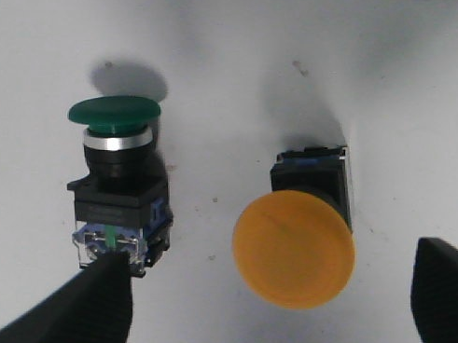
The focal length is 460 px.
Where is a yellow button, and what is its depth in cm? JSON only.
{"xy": [294, 249], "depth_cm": 13.7}
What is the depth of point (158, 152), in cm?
22.9
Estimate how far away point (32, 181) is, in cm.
25.2
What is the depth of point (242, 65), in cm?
21.3
